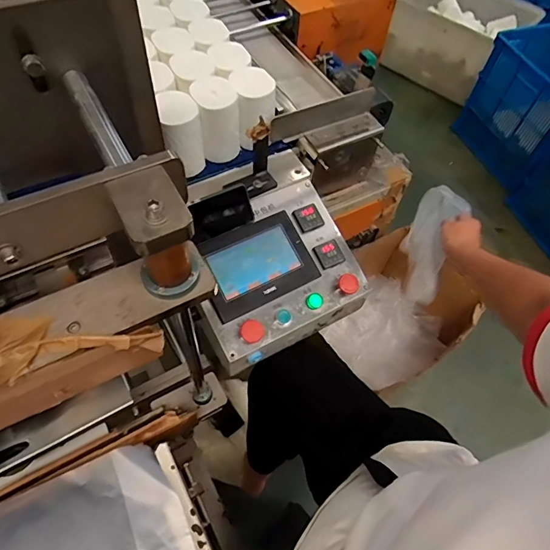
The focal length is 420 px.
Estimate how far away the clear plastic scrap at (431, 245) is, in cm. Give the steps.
Edges: (453, 191), (408, 296)
Physical span ~ 25.1 cm
Apparent span = sqrt((453 - 408)**2 + (296 - 191)**2) = 114 px
Distance = focal length * physical span / apparent span = 420 * 25.1 / 114 = 92.5 cm
